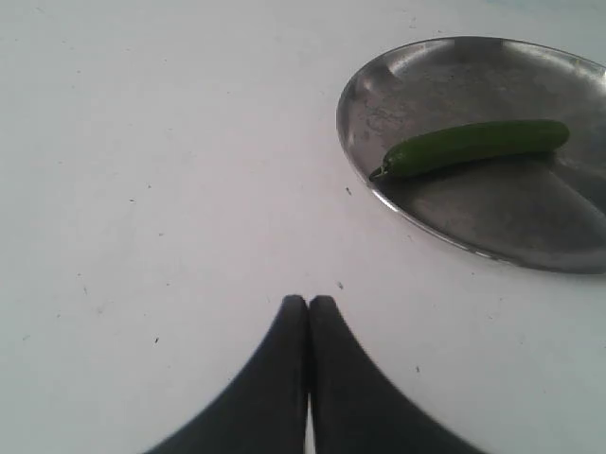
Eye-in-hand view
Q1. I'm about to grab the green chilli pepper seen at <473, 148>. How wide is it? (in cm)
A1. About 2.2 centimetres, judging by the image.

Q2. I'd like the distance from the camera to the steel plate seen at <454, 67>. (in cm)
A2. That's 36.6 centimetres.

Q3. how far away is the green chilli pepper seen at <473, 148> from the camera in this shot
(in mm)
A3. About 270 millimetres from the camera.

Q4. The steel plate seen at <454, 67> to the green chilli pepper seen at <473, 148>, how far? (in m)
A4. Around 0.123 metres.

